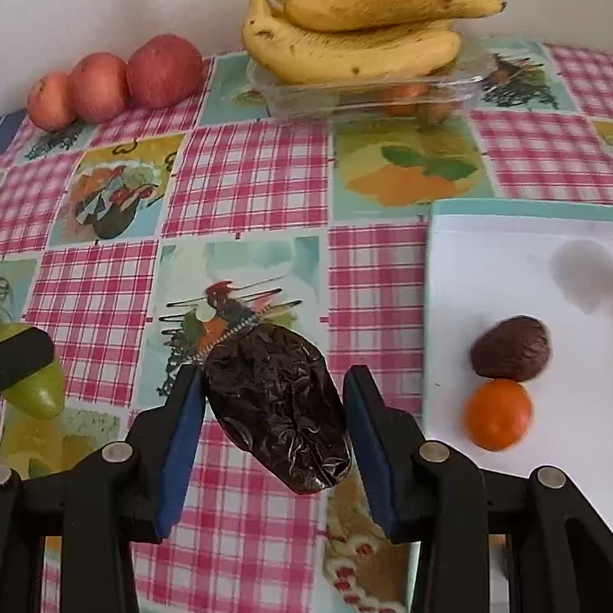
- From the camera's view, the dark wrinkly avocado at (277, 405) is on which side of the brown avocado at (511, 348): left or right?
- left
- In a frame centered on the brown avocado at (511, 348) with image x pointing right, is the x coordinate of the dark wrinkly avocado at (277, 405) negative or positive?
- negative
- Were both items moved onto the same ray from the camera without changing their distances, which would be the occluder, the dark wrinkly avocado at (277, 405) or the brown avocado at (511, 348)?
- the dark wrinkly avocado
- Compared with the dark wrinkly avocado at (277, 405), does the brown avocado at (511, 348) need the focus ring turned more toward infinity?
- yes
